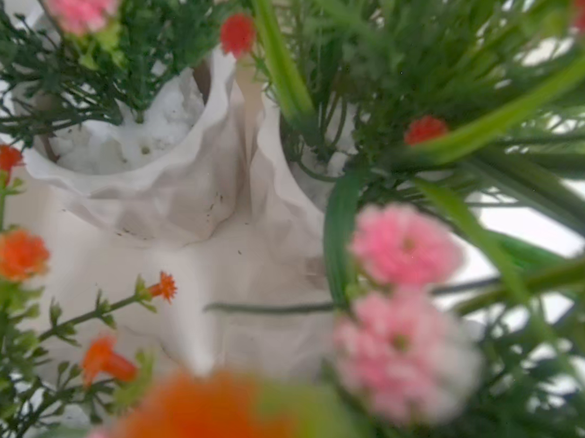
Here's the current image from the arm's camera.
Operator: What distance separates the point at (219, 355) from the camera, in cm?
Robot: Roughly 18.0 centimeters.
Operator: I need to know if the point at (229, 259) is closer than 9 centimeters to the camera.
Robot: No.
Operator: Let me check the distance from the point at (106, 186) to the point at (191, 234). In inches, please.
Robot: 2.5 inches or so.
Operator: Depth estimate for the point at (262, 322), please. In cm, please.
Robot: Estimated at 18.6 centimeters.
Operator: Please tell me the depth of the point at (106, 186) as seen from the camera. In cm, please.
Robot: The depth is 11.7 centimeters.
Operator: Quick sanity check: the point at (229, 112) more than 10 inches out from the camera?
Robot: No.
